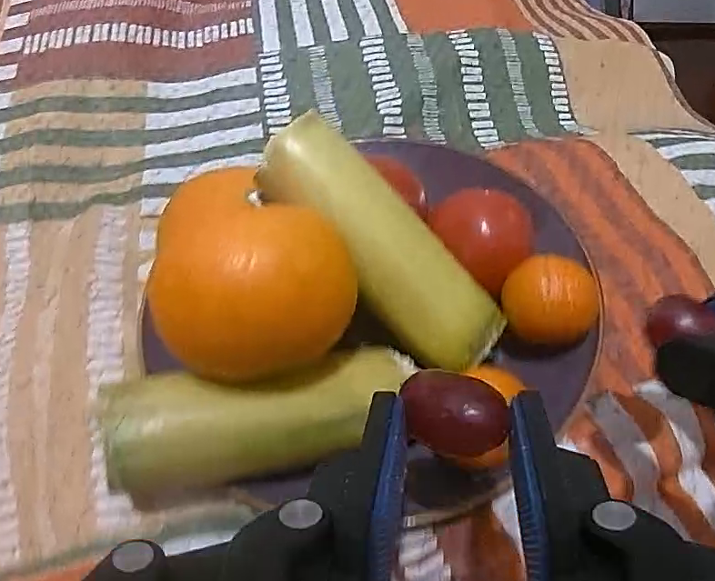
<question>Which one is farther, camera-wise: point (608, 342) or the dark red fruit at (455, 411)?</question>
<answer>point (608, 342)</answer>
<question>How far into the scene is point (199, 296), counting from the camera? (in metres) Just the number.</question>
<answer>0.148</answer>
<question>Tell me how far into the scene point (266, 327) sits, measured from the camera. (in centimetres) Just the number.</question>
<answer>15.3</answer>
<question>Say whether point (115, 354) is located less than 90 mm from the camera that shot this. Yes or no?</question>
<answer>no</answer>
